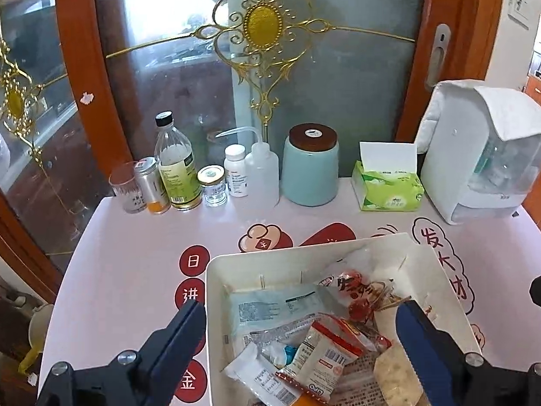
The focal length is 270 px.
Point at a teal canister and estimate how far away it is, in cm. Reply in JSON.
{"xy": [311, 164], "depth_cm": 44.8}
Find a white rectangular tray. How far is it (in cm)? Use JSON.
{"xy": [219, 329], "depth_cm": 30.7}
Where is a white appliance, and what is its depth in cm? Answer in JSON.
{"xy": [486, 155], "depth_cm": 36.8}
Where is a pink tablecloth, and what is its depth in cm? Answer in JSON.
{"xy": [126, 250], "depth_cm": 43.3}
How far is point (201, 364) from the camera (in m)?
0.316
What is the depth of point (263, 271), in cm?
36.7
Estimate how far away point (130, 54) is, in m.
0.333
